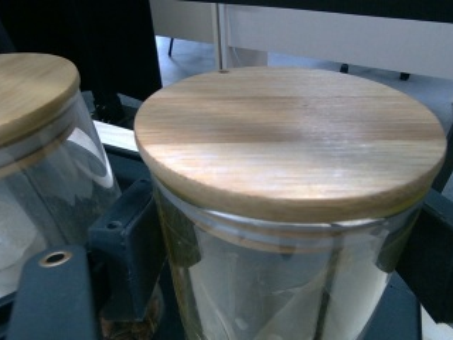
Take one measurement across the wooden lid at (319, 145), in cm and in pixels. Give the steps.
Real size ≈ 6.2 cm
Opposite edges: (138, 145), (445, 145)
Size in pixels = 445 − 138 = 307 px
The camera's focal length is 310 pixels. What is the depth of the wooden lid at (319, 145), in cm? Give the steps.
Depth = focal length × real size ÷ size in pixels = 310 × 6.2 ÷ 307 = 6.3 cm
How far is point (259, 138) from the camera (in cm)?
6.4
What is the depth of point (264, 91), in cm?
8.4
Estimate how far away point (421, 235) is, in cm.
7.9
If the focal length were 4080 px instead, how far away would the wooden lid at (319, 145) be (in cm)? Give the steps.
Depth = focal length × real size ÷ size in pixels = 4080 × 6.2 ÷ 307 = 82.4 cm
